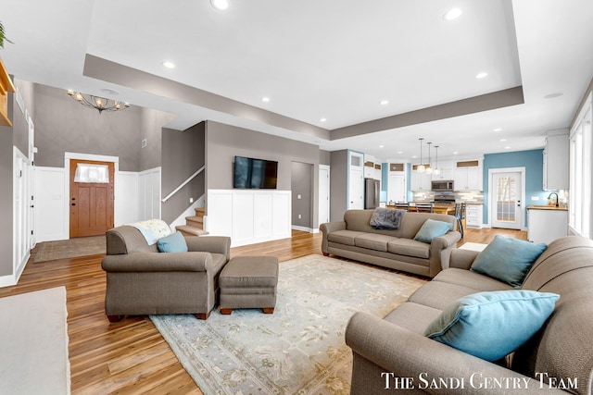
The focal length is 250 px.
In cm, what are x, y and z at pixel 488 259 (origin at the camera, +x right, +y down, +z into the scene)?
(170, 55, 226)

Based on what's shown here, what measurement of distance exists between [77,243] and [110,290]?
4826mm

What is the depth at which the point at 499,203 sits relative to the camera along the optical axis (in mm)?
8367

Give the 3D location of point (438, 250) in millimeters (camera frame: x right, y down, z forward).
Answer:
(1864, 692, 3336)

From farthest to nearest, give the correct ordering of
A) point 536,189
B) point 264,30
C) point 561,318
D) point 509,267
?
point 536,189 > point 264,30 > point 509,267 > point 561,318

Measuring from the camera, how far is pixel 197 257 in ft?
7.26

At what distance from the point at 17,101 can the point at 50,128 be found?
3385mm

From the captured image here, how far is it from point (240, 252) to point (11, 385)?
11.2ft

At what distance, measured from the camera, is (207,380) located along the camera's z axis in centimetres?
159

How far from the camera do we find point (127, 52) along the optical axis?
117 inches

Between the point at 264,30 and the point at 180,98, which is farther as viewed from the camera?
the point at 180,98

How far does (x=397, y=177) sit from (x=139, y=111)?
9300mm

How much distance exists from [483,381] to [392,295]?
7.49ft

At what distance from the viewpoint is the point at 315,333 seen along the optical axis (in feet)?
7.01

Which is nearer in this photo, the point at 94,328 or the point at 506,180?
the point at 94,328

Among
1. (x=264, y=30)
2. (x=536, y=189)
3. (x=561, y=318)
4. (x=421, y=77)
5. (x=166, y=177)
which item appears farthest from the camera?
(x=536, y=189)

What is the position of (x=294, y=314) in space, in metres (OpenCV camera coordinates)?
(-0.02, 1.13, 2.44)

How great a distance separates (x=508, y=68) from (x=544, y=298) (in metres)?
3.52

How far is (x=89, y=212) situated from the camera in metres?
6.82

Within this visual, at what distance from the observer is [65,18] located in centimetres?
210

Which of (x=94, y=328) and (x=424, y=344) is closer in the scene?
(x=424, y=344)

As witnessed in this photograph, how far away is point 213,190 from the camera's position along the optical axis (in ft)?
16.4

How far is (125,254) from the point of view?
2225 mm
